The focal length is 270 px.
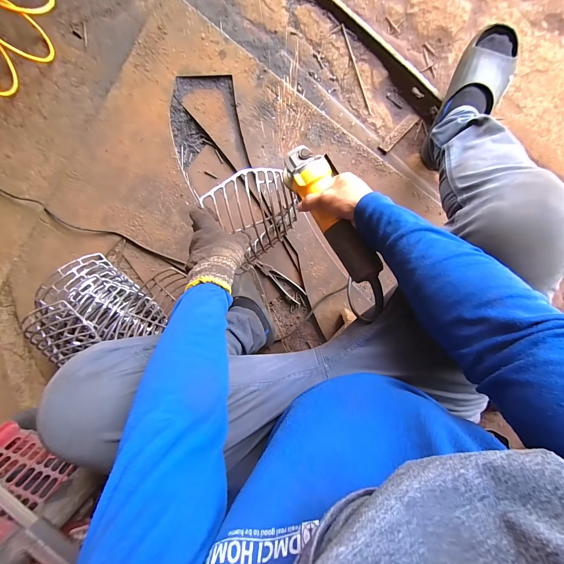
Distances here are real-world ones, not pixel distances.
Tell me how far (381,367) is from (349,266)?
0.535ft

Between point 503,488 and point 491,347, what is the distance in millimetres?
160

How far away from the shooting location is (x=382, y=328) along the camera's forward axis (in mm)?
393

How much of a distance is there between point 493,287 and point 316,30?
745 mm

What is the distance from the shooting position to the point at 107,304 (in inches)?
26.02

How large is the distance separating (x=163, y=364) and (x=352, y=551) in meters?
0.238

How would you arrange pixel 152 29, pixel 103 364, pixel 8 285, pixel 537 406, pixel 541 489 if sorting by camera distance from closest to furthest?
pixel 541 489, pixel 537 406, pixel 103 364, pixel 152 29, pixel 8 285

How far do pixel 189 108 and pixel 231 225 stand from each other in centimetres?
31.1

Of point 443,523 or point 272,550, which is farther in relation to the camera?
point 272,550

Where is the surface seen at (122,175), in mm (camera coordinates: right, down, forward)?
(-432, -288, 725)

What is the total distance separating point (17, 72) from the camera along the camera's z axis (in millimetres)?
742

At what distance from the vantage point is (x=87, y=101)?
740mm

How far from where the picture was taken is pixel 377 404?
0.935 feet

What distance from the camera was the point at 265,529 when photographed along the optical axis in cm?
18.9

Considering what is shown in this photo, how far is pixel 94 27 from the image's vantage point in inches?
28.01

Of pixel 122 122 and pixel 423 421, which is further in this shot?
pixel 122 122

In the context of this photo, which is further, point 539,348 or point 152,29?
point 152,29

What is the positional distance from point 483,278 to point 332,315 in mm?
461

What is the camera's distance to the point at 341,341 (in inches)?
17.68

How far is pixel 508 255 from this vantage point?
313mm

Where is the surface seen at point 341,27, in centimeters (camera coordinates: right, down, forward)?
(14.5, -61.8, 65.0)

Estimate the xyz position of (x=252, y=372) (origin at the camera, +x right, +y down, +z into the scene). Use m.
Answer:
(-0.045, 0.140, 0.415)

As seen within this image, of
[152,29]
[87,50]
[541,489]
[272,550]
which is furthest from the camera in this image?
[87,50]
